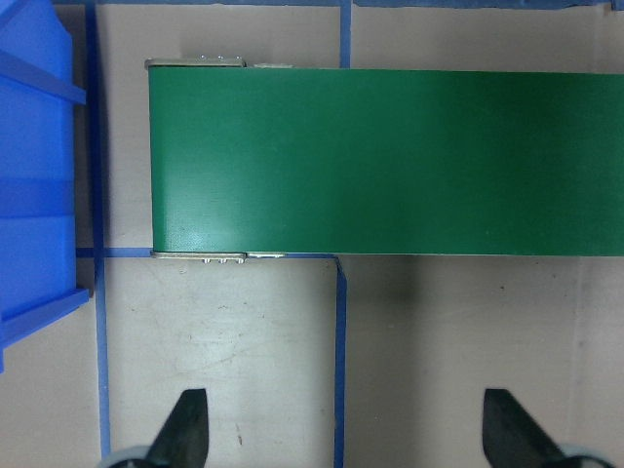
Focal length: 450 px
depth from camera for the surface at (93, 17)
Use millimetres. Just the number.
424
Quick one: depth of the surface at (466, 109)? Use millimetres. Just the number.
368
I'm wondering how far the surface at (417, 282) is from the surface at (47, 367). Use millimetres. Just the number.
383
